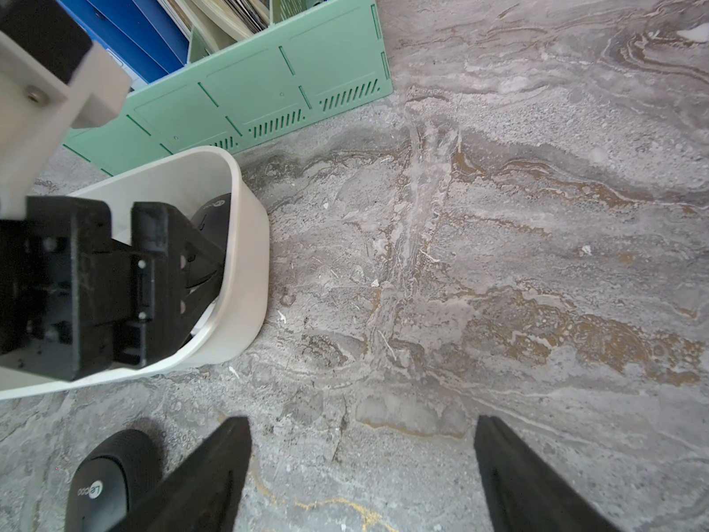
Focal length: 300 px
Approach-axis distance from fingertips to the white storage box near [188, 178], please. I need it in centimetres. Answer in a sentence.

Only counting the approach direction, the white storage box near [188, 178] is forward of the fingertip plane by 20.6 centimetres.

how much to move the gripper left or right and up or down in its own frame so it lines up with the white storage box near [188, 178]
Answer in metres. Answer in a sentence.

The alignment correction needed for the white storage box near [188, 178] in gripper coordinates is 0.160 metres left and 0.031 metres up.

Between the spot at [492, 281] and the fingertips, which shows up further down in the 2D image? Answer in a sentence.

The fingertips are further down in the 2D image.

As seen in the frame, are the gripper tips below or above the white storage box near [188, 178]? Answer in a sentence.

The gripper tips appear below the white storage box near [188, 178] in the frame.

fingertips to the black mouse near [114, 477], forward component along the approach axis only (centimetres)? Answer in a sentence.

Looking down the gripper's axis, the fingertips are behind the black mouse near [114, 477] by 5.7 centimetres.

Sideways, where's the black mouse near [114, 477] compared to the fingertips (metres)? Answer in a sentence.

The off-center distance of the black mouse near [114, 477] from the gripper centerline is 0.173 metres left.

